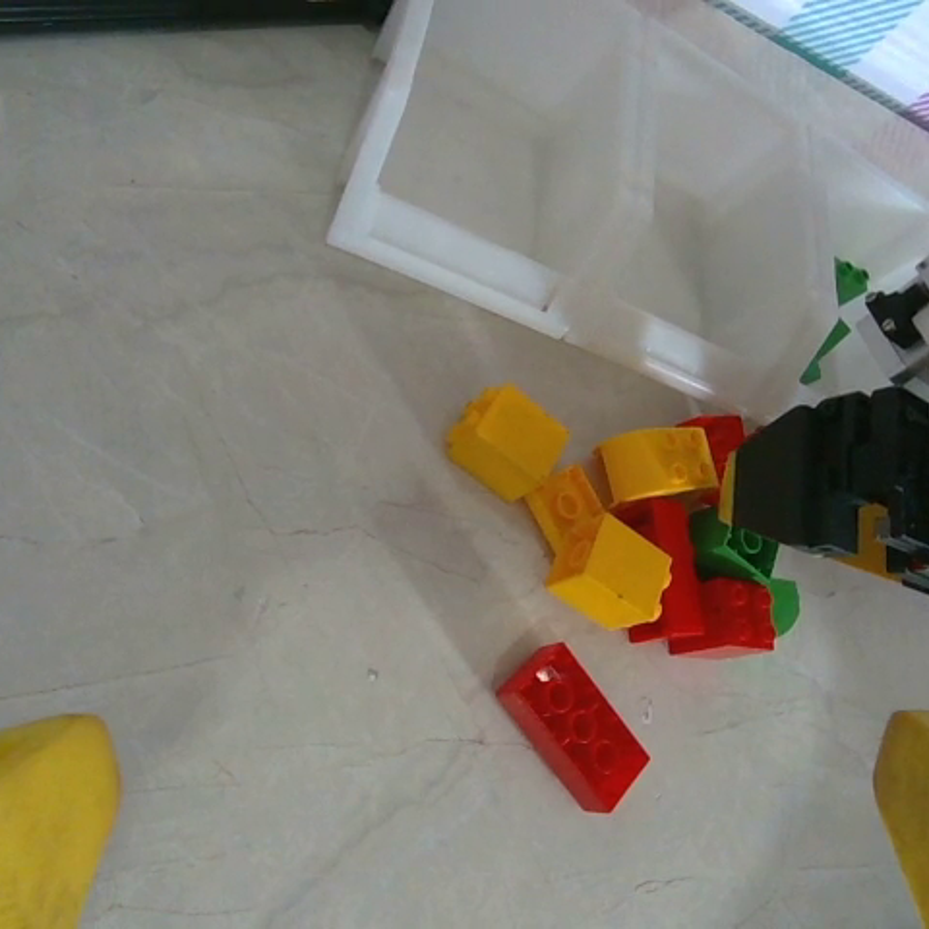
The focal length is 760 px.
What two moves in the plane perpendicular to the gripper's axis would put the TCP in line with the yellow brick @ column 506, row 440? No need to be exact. right by 8 mm, down by 61 mm
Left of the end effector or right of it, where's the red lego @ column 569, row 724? right
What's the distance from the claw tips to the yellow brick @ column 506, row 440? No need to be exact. approx. 241 mm
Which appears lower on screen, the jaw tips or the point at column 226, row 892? the point at column 226, row 892
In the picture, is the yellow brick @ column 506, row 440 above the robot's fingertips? yes
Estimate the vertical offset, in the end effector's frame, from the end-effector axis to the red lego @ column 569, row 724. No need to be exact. down by 157 mm
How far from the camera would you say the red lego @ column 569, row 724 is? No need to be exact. approx. 309 mm
